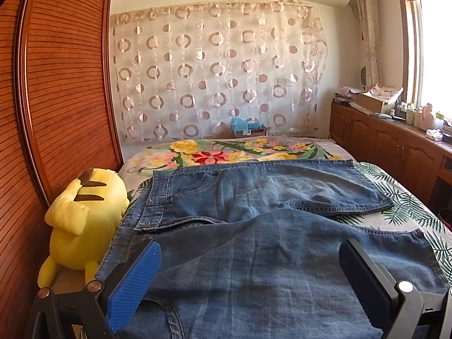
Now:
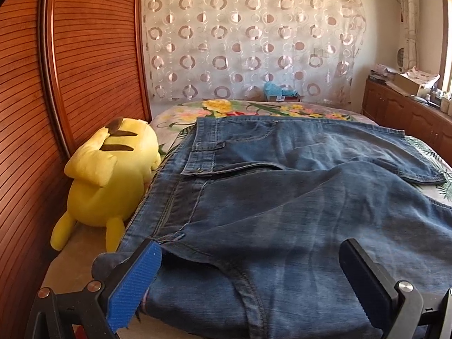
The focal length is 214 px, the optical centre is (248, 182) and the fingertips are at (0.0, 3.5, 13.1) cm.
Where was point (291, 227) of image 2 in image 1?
[206, 274]
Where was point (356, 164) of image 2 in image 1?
[275, 213]
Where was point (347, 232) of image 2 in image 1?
[263, 274]
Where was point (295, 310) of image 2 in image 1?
[210, 336]
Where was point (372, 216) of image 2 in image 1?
[289, 258]
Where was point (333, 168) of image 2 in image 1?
[252, 219]
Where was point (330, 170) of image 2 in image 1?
[248, 221]
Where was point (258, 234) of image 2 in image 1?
[180, 279]
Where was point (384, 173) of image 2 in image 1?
[304, 217]
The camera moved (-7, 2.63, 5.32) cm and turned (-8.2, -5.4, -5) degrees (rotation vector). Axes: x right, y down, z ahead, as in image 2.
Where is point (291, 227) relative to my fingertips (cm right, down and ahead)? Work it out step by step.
Same point in image 1: (206, 274)
Lens distortion: too large to triangulate
Depth by eye ≈ 18.6 cm
Right of the camera ≈ 3.9 cm
Down from the camera ≈ 4.0 cm
Offset = (right, down, depth) - fingertips = (3.9, 4.0, 18.6) - (0.0, 3.5, 13.1) = (3.9, 0.5, 5.5) cm
If I closed now, would that point be between the fingertips? no
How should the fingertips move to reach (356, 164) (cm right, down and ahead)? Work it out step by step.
Same point in image 1: (275, 213)
Lens distortion: too large to triangulate
Depth by eye ≈ 23.6 cm
Right of the camera ≈ 13.1 cm
Down from the camera ≈ -2.1 cm
Offset = (right, down, depth) - fingertips = (13.1, -2.1, 23.6) - (0.0, 3.5, 13.1) = (13.1, -5.6, 10.5) cm
If I closed now, would that point be between the fingertips? no
